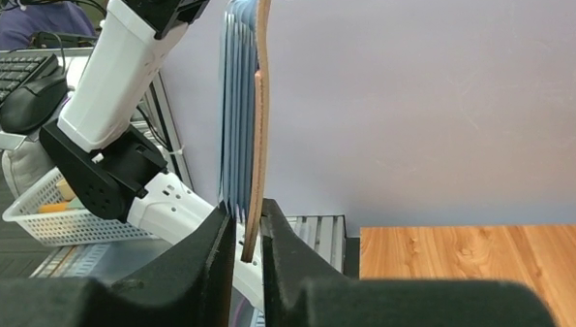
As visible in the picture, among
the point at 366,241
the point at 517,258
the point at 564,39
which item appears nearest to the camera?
the point at 564,39

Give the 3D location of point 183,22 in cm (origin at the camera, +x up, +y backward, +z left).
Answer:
(12.4, -36.1, 9.3)

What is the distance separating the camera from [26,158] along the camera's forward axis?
1.407 m

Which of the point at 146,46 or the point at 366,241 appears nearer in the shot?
the point at 146,46

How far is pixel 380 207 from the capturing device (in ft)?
2.574

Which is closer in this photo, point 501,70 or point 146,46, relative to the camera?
point 146,46

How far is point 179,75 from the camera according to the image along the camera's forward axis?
705 mm

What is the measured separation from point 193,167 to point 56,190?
36.8cm

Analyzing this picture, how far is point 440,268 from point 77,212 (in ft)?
2.152

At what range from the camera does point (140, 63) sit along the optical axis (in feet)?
1.195

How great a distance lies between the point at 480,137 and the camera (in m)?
0.690

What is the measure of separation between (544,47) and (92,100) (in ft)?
1.999

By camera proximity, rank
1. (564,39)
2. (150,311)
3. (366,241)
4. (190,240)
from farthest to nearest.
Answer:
(366,241), (564,39), (190,240), (150,311)

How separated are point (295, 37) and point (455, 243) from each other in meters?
0.426

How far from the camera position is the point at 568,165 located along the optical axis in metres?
0.690

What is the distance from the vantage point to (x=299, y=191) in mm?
798

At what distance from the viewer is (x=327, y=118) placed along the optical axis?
2.347ft

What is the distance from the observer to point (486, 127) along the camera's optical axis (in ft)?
2.236

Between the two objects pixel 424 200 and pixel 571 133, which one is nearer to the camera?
pixel 571 133

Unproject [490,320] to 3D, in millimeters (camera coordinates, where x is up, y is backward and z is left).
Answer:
(-12, -33, -15)

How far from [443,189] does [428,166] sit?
0.179 ft

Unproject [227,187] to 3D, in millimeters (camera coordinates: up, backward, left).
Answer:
(-7, -128, 19)

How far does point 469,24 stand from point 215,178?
1.646ft
